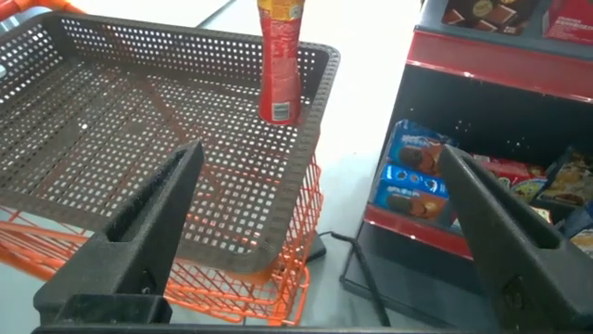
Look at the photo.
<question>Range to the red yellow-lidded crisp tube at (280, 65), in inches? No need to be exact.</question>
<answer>14 in.</answer>
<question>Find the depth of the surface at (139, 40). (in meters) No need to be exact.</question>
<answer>0.50 m.</answer>
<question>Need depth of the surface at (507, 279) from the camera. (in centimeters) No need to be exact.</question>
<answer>9 cm.</answer>
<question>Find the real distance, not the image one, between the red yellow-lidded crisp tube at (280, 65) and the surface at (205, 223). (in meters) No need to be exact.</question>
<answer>0.20 m.</answer>
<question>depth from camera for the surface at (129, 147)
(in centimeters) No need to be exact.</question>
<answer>42 cm.</answer>
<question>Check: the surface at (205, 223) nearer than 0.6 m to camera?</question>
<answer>Yes.</answer>
